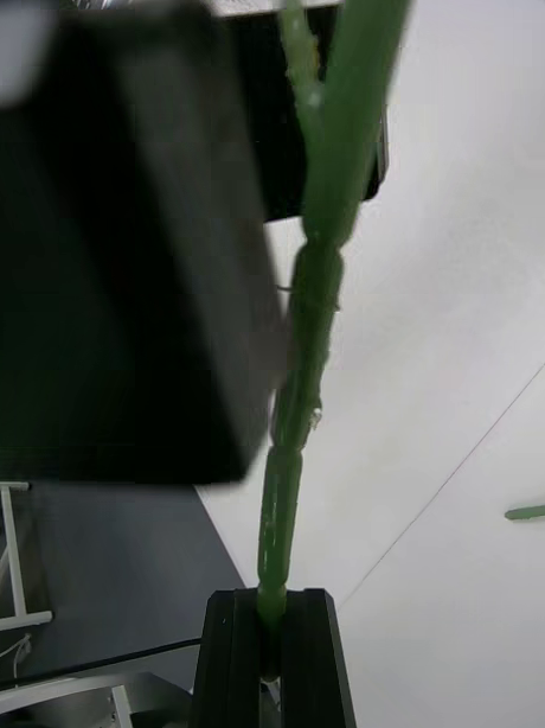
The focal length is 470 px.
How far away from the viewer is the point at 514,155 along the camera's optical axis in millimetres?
341

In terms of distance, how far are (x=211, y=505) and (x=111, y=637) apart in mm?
1913

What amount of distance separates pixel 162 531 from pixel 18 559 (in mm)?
1668

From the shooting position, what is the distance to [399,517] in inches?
13.95

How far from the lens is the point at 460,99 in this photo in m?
0.383

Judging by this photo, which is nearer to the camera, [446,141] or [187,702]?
[446,141]

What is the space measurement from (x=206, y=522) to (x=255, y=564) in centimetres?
128.8

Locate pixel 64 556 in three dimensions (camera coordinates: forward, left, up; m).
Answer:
(2.514, 1.149, -1.066)

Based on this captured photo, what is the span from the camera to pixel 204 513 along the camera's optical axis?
168.4 centimetres

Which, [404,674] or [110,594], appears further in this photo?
[110,594]

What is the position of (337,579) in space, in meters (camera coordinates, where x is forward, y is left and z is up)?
(0.385, -0.054, -0.180)

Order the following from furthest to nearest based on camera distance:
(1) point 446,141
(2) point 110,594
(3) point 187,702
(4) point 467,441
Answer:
(2) point 110,594 → (3) point 187,702 → (1) point 446,141 → (4) point 467,441

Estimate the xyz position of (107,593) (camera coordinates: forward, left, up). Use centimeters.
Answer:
(210.0, 76.2, -105.9)

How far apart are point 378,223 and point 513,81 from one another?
0.139m

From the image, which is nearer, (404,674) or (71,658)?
(404,674)

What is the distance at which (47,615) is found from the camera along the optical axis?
2.446 m

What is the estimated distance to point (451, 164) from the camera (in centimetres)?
37.7

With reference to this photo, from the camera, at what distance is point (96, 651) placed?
2.078 meters

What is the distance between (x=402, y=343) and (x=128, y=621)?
6.661 feet

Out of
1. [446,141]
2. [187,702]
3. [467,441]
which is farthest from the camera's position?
[187,702]

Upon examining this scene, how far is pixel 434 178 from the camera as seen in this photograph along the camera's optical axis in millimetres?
387

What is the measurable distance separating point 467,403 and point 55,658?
9.396 feet

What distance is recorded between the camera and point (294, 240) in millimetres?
503
